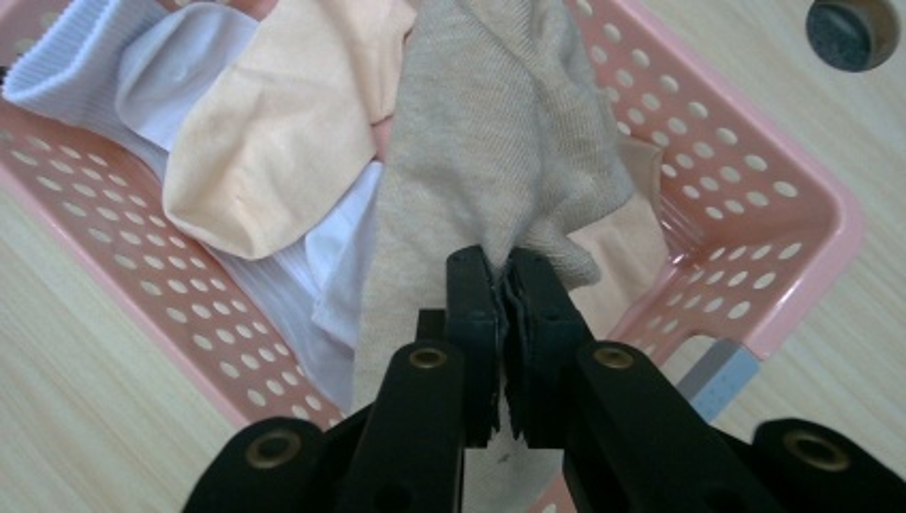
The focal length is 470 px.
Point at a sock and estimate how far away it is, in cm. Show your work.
Location: (293, 103)
Edge pixels: (232, 66), (360, 169)
Apparent size = √((360 - 232)² + (169 - 66)²) = 164 px
True size ≈ 7.8 cm
Distance = focal length × true size / apparent size = 470 × 7.8 / 164 = 22.4 cm
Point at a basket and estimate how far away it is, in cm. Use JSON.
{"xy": [763, 219], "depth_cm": 19.8}
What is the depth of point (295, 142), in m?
0.23
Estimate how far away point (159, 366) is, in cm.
25.1
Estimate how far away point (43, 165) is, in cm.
19.2
